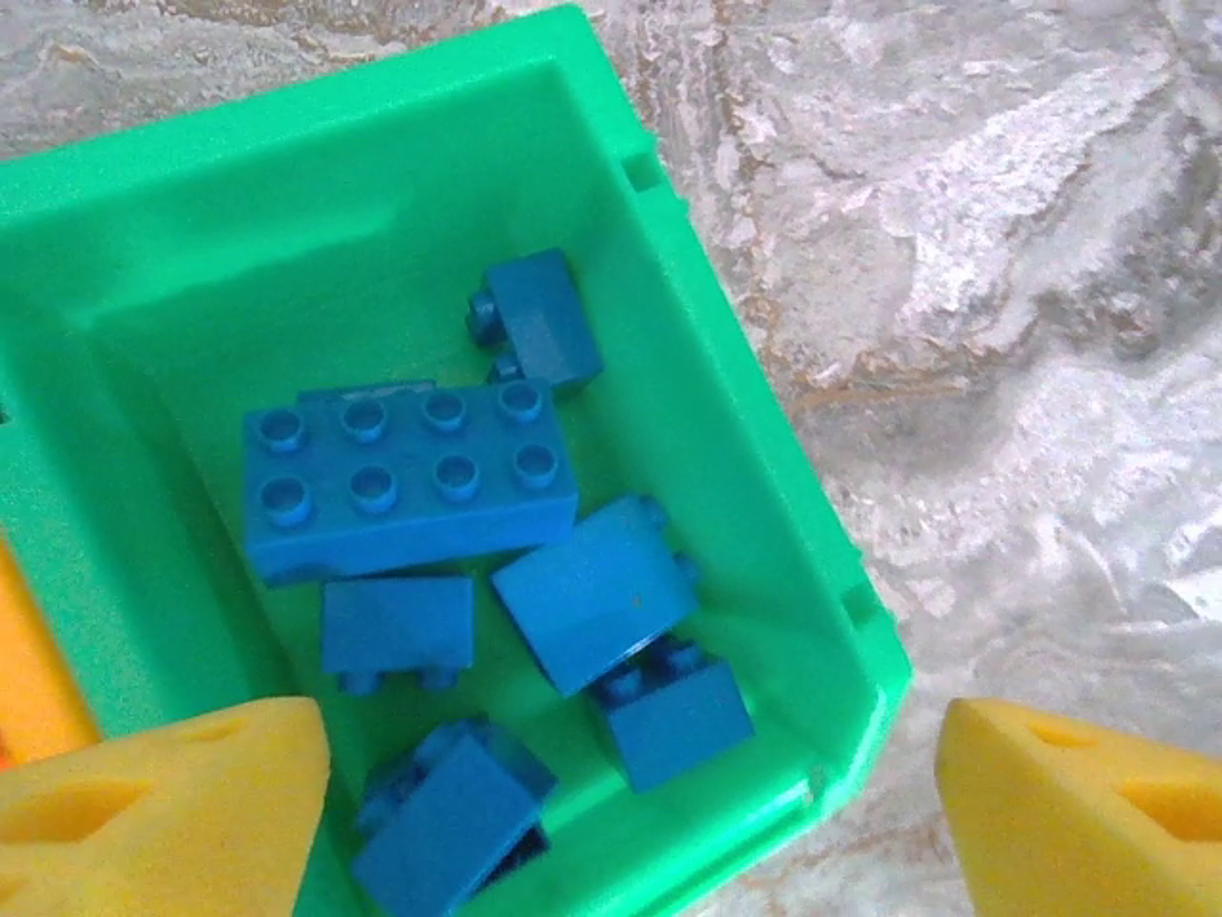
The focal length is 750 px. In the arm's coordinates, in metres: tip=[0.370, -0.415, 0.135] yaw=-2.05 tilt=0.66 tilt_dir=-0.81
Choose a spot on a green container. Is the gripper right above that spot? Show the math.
Green container: pixel (726, 383)
Spot straight below the gripper: (546, 675)
Offset right in the image ≈ 0.026 m
Offset up in the image ≈ 0.055 m
Image right, in the arm's axes = (cos(yaw), sin(yaw)) = (cos(-2.05), sin(-2.05)) = (-0.461, -0.887)
Image up, in the arm's axes = (-sin(yaw), cos(yaw)) = (0.887, -0.461)
Move = offset right × image right + offset up × image up = 0.026 × (-0.461, -0.887) + 0.055 × (0.887, -0.461) = (0.037, -0.048) m
New position = tip + move = (0.370, -0.415) + (0.037, -0.048) = (0.407, -0.463) m
Distance to move = √(0.037² + (-0.048)²) = 0.061 m
Lined up (within 0.02 m)? 0.061 ≥ 0.02, so no
